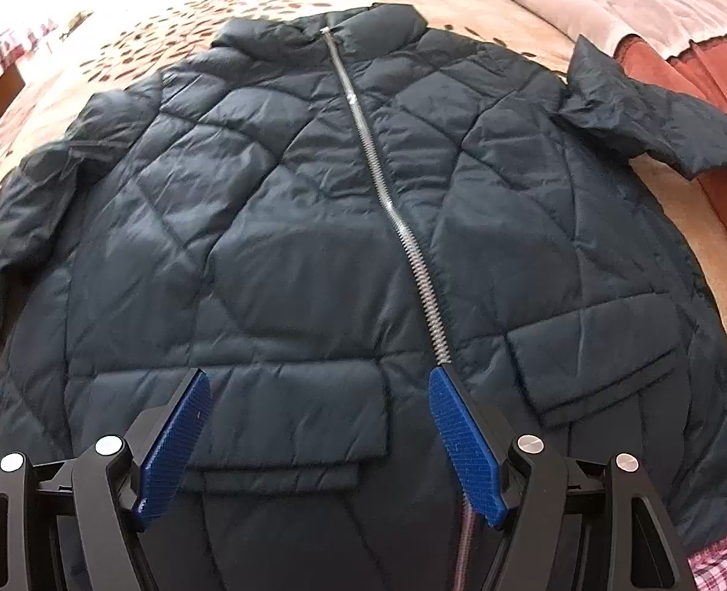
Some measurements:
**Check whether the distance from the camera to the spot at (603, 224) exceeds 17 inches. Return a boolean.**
false

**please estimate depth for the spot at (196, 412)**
3.8 inches

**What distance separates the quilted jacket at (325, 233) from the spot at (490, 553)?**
7.7 inches

